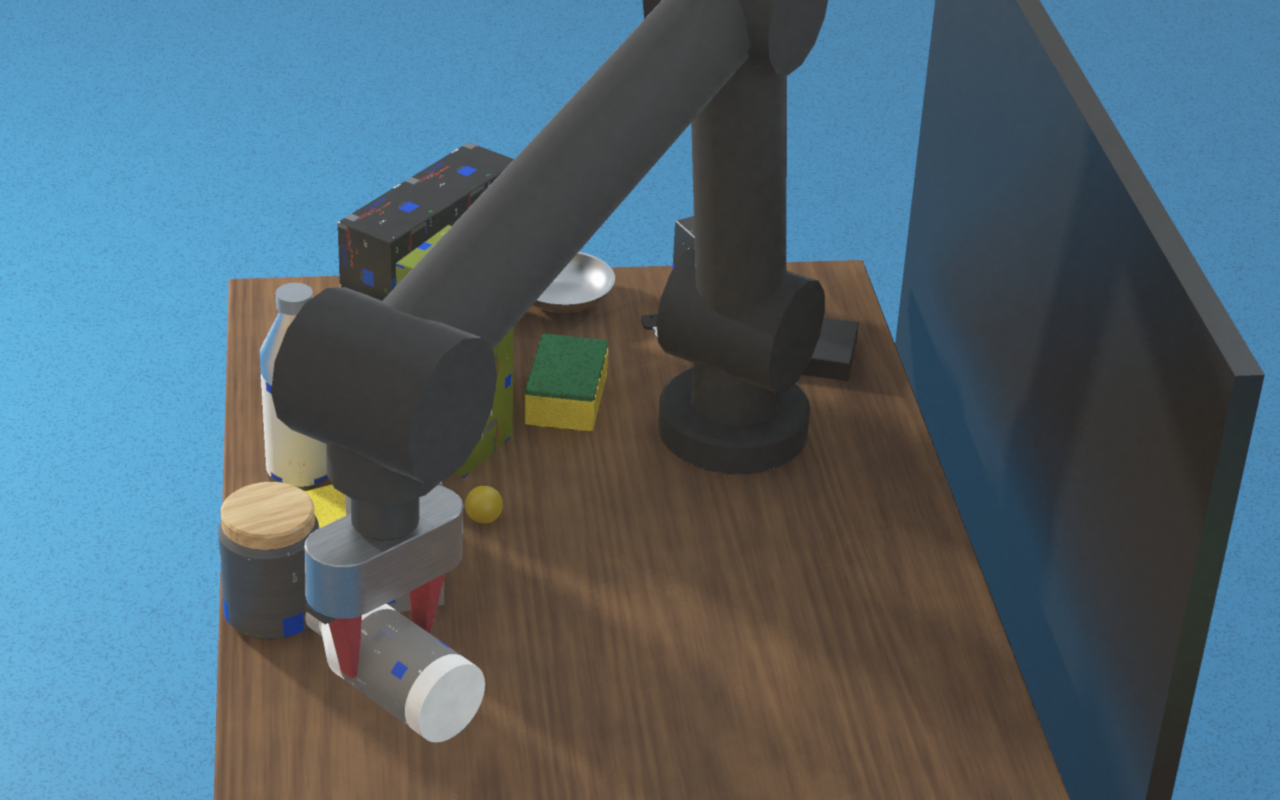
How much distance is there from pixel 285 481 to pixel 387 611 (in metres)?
0.358

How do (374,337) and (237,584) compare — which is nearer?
(374,337)

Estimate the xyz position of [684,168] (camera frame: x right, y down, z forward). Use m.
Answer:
(0.075, -0.389, 4.095)

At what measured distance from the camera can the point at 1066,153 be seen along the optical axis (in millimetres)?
1918

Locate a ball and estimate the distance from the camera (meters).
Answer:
(483, 504), 2.044 meters

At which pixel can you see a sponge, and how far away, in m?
(566, 382), 2.177 m

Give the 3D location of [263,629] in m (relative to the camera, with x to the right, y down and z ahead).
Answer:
(-0.296, 0.180, 1.915)

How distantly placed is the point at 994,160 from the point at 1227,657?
3.884 ft

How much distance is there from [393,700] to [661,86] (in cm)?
48.4

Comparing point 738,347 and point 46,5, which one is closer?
point 738,347

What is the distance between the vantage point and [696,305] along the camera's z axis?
2.084 m

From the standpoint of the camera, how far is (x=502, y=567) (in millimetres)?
2016

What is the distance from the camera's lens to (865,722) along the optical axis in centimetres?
187.5

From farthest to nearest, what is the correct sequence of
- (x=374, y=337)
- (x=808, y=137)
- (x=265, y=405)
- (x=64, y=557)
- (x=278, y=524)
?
(x=808, y=137)
(x=64, y=557)
(x=265, y=405)
(x=278, y=524)
(x=374, y=337)

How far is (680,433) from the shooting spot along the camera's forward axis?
213.4 cm

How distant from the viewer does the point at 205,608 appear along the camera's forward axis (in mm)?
3089

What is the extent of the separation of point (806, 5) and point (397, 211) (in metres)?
0.461

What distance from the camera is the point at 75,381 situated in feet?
11.479

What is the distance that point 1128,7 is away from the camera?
184.91 inches
